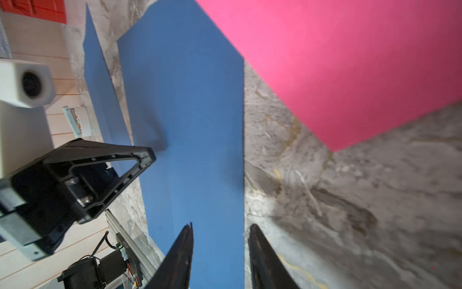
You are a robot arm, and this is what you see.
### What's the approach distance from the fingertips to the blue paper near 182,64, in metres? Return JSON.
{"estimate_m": 0.081}

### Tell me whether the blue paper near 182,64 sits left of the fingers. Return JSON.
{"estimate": true}

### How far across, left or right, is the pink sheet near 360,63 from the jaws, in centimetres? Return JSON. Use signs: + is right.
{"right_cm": 5.1}

